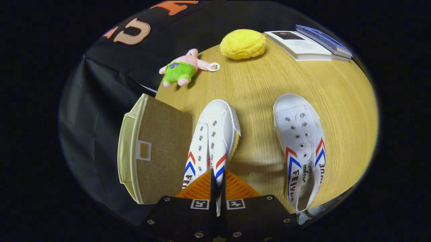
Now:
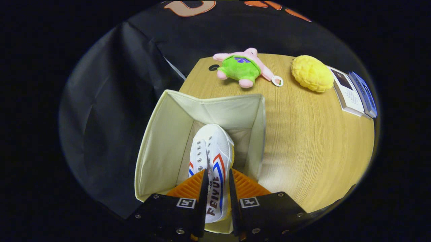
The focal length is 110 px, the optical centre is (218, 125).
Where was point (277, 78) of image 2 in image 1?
[213, 64]
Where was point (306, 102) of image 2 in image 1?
[244, 71]
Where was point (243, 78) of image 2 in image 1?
[179, 79]
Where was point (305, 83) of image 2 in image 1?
[232, 55]
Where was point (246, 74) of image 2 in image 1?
[180, 75]
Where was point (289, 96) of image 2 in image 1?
[225, 75]
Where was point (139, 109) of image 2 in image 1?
hidden
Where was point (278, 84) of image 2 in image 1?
[215, 68]
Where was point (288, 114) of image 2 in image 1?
[224, 91]
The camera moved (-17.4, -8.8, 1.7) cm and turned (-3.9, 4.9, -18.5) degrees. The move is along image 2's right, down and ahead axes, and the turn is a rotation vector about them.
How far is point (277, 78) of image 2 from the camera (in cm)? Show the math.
Same point in image 1: (213, 64)
Lens distortion: too large to triangulate
Depth ≈ 31.9 cm
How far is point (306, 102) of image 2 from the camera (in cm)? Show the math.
Same point in image 1: (244, 71)
Lens distortion: too large to triangulate
Depth ≈ 26.5 cm
